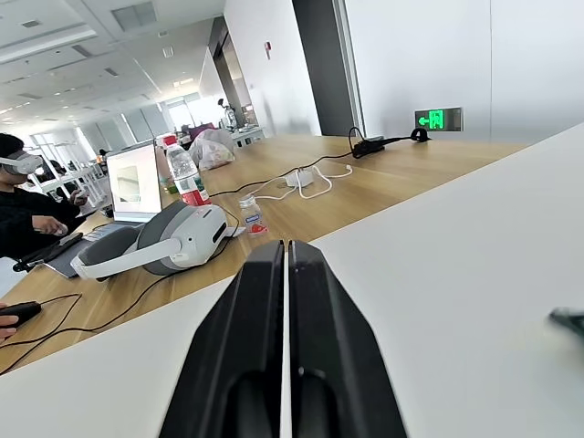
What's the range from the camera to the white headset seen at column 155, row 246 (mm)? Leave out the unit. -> 438
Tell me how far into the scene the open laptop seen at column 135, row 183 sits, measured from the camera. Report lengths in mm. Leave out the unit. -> 801
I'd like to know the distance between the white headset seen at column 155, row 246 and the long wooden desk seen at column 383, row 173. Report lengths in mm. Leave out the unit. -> 518
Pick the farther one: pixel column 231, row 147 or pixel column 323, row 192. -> pixel column 231, row 147
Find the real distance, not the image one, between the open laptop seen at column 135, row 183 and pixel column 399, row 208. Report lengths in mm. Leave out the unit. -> 724
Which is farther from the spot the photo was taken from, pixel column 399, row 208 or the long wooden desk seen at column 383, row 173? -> long wooden desk seen at column 383, row 173
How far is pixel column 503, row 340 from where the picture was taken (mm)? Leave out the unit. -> 227
